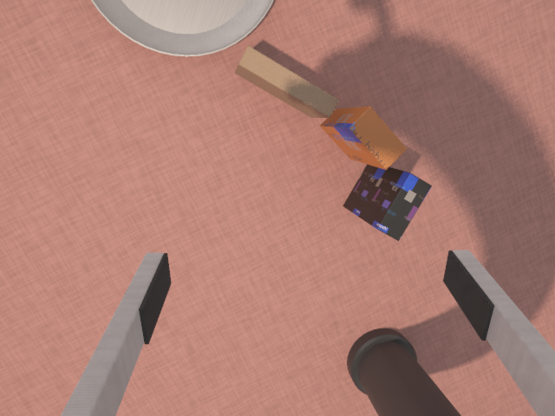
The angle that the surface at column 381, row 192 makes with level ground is 90 degrees.
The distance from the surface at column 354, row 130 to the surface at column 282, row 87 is 79 mm.
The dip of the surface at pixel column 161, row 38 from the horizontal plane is 23 degrees.
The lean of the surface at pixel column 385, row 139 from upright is 90 degrees.
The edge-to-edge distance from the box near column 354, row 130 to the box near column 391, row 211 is 18 mm.
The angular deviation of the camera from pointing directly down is 15 degrees.
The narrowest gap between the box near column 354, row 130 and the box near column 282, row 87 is 13 mm.
